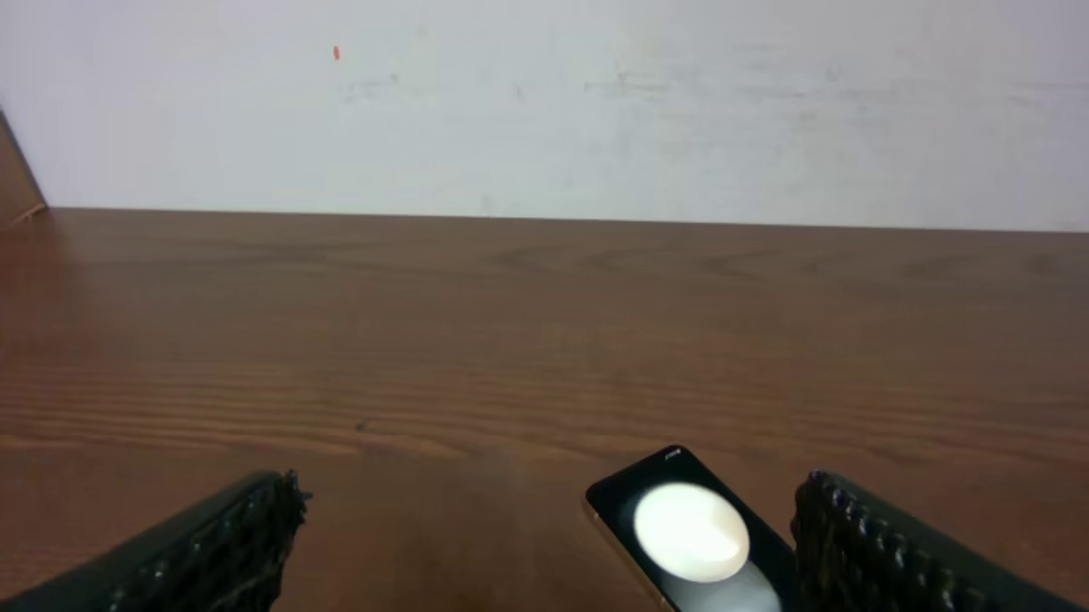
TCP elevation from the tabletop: 0.164 m.
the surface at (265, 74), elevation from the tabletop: 0.146 m.
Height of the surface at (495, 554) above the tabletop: 0.000 m.
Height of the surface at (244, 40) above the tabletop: 0.176 m.
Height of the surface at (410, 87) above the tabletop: 0.136 m.
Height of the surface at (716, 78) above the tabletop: 0.152 m.
